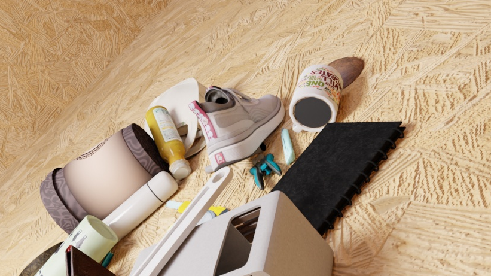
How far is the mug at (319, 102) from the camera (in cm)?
90.7
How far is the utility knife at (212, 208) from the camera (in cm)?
95.9
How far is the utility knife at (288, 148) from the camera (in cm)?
91.6
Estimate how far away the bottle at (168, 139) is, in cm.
115.4
